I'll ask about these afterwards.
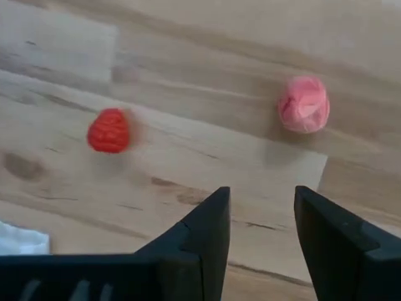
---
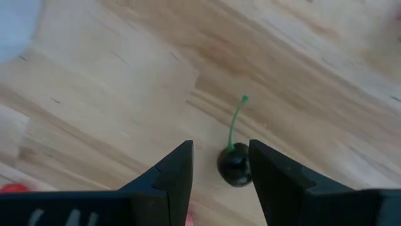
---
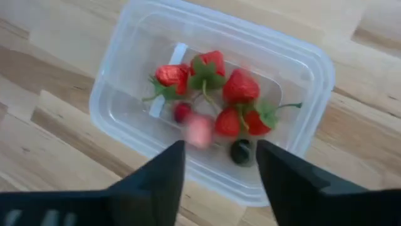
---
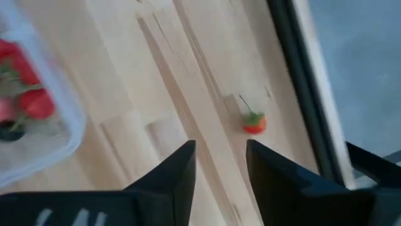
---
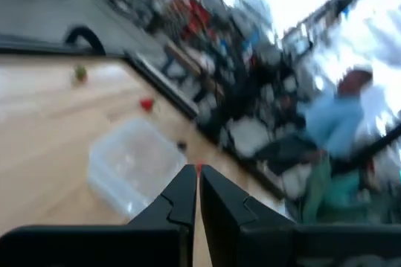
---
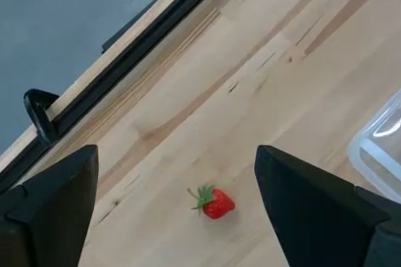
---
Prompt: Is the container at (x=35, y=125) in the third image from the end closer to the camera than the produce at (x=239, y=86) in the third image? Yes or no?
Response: no

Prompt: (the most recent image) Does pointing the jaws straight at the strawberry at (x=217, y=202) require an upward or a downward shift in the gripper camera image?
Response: down

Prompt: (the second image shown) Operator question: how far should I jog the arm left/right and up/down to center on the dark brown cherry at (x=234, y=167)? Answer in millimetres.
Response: 9 to the right, 19 down

